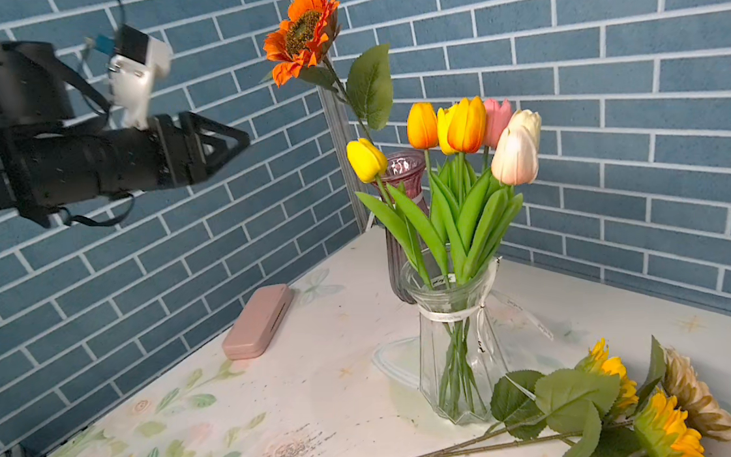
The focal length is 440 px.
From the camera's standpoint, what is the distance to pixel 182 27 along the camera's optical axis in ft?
2.507

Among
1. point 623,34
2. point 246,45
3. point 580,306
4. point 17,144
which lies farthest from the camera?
point 246,45

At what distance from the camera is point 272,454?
0.546 meters

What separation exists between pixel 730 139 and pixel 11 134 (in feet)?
2.266

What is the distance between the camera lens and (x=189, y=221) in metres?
0.814

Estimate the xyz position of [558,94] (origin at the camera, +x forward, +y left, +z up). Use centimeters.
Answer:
(59.6, -26.8, 17.0)

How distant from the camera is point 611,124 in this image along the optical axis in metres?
0.560

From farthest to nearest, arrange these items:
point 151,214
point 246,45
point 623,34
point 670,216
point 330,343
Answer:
point 246,45
point 151,214
point 330,343
point 670,216
point 623,34

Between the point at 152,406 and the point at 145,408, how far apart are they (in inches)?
0.40

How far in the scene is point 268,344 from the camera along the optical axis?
74.4 centimetres

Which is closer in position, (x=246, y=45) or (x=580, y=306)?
(x=580, y=306)

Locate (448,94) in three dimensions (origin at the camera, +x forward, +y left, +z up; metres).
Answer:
(0.734, -0.142, 0.204)

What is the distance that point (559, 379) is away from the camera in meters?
0.441

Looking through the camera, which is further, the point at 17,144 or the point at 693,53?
the point at 693,53

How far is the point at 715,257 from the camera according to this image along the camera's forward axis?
1.745ft

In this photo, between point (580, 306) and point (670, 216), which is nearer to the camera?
point (670, 216)

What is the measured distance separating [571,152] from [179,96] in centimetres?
63.2

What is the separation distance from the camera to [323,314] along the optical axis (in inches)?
30.60

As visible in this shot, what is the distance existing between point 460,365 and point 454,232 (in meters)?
0.143

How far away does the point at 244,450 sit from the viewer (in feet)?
1.852

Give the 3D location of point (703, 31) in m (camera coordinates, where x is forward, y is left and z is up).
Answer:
(0.456, -0.364, 0.196)

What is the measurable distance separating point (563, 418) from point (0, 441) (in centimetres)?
80.7

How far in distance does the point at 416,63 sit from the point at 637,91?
35.5cm
